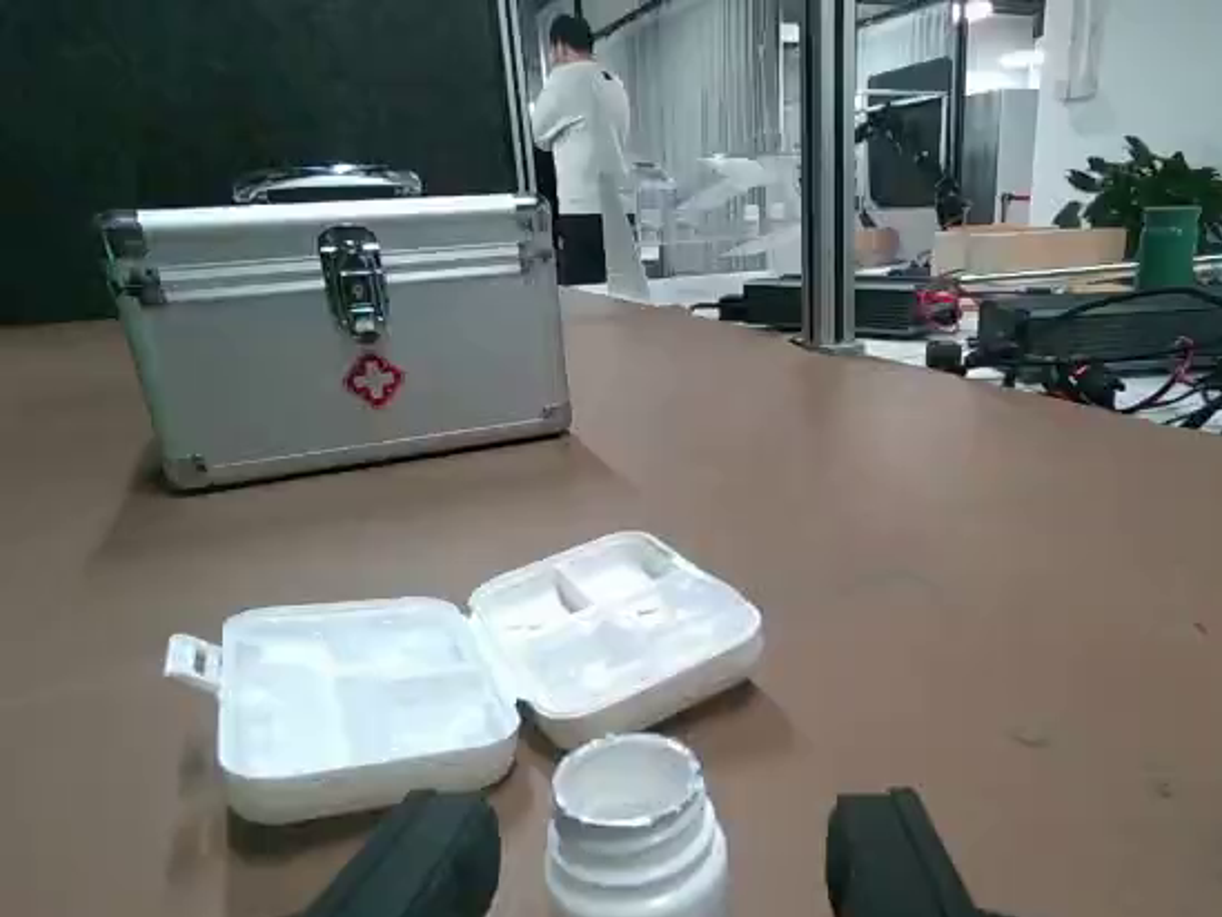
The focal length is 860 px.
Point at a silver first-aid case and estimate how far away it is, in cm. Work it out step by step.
Pixel: (334, 334)
Edge pixels: (132, 350), (557, 285)
Span in the image = √((557 - 132)² + (350 - 285)²) = 430 px
True span ≈ 24.3 cm
Distance from the camera = focal length · true span / span in the image = 860 · 24.3 / 430 = 48.6 cm
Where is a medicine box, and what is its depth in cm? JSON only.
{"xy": [479, 671], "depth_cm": 26.9}
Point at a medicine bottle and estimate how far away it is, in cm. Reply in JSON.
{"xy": [639, 833], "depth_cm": 13.9}
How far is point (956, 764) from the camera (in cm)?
23.8
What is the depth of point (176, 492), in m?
0.518
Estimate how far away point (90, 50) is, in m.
1.432
